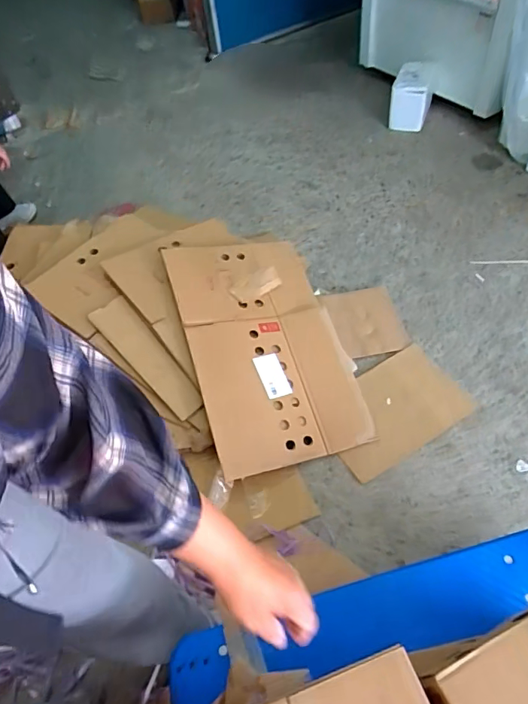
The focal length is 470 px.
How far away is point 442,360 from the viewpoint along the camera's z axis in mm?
1423

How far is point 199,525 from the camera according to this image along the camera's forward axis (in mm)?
426

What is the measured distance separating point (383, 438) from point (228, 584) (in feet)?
3.074

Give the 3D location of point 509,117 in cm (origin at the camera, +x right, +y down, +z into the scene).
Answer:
(102.7, -98.0, 197.5)

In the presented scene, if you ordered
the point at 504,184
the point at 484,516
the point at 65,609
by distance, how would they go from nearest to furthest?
the point at 65,609
the point at 484,516
the point at 504,184

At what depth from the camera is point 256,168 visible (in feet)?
6.965

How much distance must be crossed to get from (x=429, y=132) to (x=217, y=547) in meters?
2.205

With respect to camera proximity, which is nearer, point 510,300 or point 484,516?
point 484,516

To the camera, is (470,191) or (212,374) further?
(470,191)

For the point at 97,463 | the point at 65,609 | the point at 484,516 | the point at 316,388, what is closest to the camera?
the point at 97,463

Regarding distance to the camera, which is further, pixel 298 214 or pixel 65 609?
pixel 298 214

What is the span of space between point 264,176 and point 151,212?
0.591 metres

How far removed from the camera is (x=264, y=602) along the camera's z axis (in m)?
0.462

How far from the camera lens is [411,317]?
1547mm

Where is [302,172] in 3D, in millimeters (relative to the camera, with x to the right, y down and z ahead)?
(170, -786, 2070)

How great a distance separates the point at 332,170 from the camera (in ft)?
6.757

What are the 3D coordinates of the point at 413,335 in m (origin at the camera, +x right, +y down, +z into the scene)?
(0.474, -0.054, 1.500)

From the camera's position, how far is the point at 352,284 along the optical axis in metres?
1.659

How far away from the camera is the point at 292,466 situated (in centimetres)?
123.7

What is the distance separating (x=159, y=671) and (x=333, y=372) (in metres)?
0.832

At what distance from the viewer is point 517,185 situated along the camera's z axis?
1876 millimetres

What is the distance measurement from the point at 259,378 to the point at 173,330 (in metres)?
0.286

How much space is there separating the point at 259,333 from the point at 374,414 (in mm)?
403
